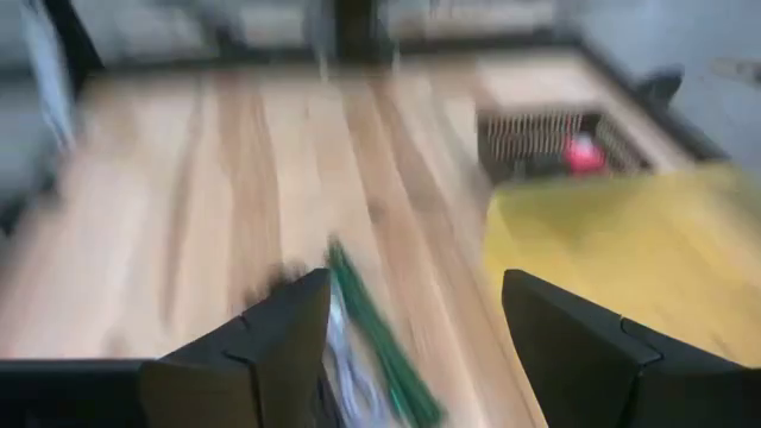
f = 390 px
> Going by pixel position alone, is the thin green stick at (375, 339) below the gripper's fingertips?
yes
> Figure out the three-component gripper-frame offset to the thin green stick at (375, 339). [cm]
1.5cm left; 13.4cm down; 14.6cm forward
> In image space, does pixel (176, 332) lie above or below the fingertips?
below
